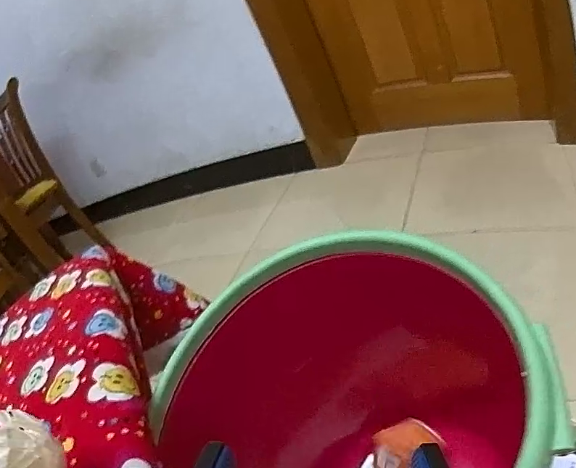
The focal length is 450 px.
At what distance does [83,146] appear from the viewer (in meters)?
2.08

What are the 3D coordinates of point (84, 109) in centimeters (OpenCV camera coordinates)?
(-94.9, -62.6, 191.9)

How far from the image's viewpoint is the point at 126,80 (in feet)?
5.75

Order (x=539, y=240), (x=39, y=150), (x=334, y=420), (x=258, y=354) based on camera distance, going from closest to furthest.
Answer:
(x=258, y=354) → (x=334, y=420) → (x=539, y=240) → (x=39, y=150)

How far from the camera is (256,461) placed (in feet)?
1.13

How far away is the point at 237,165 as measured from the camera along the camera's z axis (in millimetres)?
1854

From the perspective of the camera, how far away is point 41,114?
200.4cm

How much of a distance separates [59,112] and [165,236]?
35.68 inches

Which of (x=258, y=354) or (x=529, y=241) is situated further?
(x=529, y=241)

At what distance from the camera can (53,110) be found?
6.479 feet

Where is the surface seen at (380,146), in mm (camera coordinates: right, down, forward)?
(346, -347, 1692)

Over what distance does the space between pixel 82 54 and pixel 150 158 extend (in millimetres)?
600

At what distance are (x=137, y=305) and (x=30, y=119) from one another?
209.2 centimetres

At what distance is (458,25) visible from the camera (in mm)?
1400

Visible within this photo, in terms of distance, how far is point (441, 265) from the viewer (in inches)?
10.04

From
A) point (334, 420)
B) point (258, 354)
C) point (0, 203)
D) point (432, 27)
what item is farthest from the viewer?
point (432, 27)

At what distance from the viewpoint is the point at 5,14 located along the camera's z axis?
165.3 cm

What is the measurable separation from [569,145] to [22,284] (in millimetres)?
1851

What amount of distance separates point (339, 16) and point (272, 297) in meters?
1.52

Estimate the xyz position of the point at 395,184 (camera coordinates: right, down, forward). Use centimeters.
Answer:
(34.1, -16.7, 142.9)

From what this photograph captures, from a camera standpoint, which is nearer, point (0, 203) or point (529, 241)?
point (529, 241)

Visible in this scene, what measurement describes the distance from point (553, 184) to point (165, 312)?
111.7cm

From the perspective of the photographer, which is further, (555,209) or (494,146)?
(494,146)
